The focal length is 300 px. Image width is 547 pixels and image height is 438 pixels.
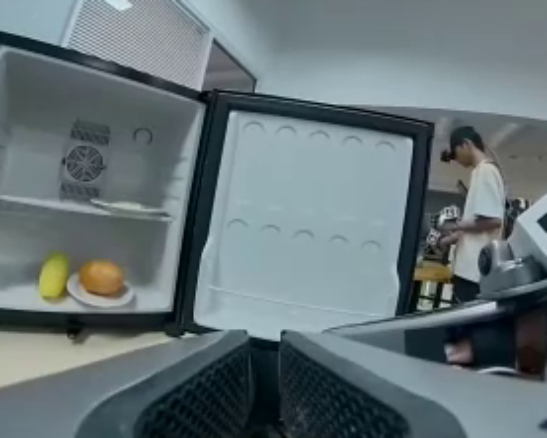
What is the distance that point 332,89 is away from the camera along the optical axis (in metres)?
2.552

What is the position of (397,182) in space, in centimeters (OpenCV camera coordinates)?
(21.5, -6.0, 49.2)

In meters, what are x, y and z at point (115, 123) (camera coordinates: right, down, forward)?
(-0.367, -0.216, 0.614)

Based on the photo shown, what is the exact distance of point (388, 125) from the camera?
49.1 cm

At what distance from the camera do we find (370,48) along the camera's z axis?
2.394 m

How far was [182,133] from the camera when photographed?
57.9 cm

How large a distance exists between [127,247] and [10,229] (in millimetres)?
266

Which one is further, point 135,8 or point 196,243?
point 135,8

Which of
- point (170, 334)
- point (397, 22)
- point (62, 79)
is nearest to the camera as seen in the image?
point (62, 79)

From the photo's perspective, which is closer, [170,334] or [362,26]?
[170,334]

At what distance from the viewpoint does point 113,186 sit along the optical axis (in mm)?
637

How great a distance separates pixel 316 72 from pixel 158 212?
2.576m

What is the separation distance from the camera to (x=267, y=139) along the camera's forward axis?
508 mm

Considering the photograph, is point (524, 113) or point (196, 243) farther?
point (524, 113)

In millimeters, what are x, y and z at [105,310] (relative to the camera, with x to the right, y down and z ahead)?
(-289, 166, 474)

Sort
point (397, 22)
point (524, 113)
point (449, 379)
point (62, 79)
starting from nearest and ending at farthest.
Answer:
point (449, 379)
point (62, 79)
point (524, 113)
point (397, 22)

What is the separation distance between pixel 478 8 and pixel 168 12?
259.8 centimetres

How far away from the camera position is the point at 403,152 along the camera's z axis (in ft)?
1.603

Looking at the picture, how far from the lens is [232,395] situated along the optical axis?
0.097 meters

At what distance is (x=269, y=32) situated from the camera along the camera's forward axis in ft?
9.071

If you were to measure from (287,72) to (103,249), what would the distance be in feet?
8.770

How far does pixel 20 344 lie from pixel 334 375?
52.8 centimetres

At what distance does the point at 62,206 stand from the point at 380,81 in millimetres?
2602
